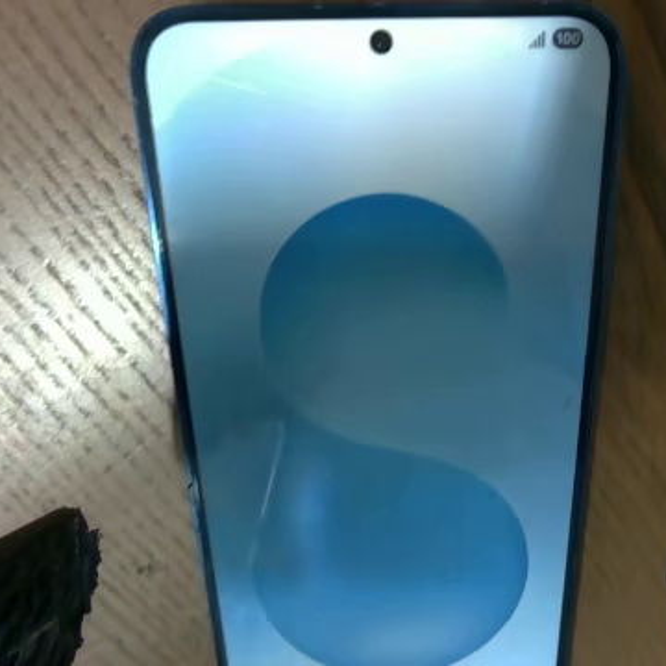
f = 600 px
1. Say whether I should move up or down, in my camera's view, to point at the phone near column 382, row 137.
up
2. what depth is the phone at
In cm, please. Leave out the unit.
9.6
